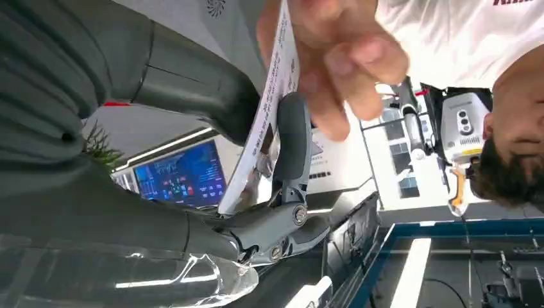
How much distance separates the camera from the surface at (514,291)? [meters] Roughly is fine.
Estimated at 1.6 meters.
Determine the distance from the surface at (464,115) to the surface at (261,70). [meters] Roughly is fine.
It's about 1.2 meters.
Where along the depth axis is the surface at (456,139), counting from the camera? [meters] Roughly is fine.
Maybe 1.6 meters.
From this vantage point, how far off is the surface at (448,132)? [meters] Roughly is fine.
It's about 1.6 meters away.
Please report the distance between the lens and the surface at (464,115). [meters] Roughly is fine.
Somewhere near 1.5 meters.
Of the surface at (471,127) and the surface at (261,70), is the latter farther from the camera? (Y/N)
N.
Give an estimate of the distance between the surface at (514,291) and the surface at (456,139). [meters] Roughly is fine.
That's roughly 0.9 meters.
